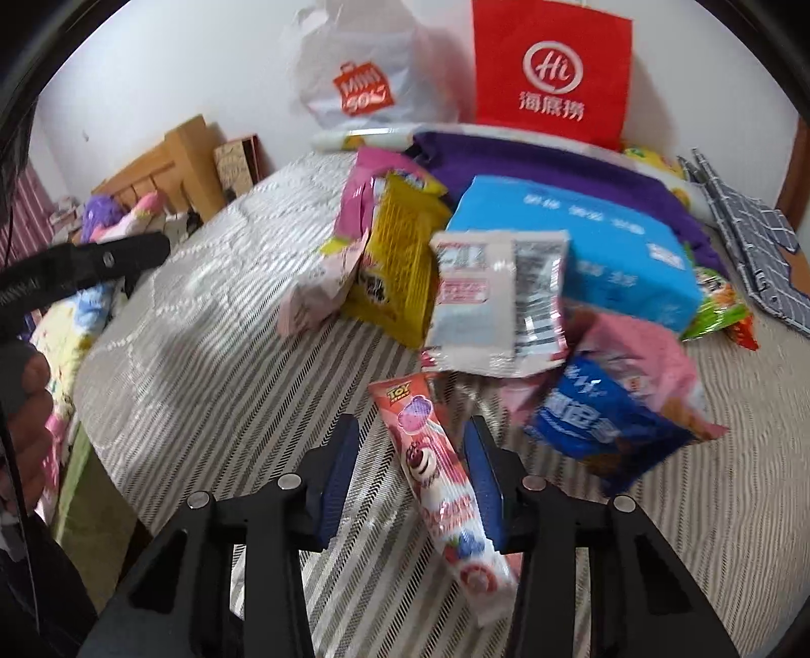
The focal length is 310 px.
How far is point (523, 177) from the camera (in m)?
0.314
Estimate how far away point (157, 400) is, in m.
0.163
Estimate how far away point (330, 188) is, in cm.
33.4
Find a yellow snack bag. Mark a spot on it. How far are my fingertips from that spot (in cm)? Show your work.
Where the fingertips would meet: pixel (414, 431), depth ≈ 12.9 cm
Yellow snack bag: pixel (392, 293), depth ≈ 15.5 cm
Ahead = object depth − fingertip depth = 15.5 − 12.9 = 2.6 cm
Right of the fingertips ≈ -1.1 cm
Down from the fingertips ≈ -6.2 cm
Total distance = √(ahead² + right² + down²) = √(2.6² + (-1.1)² + (-6.2)²) = 6.8 cm
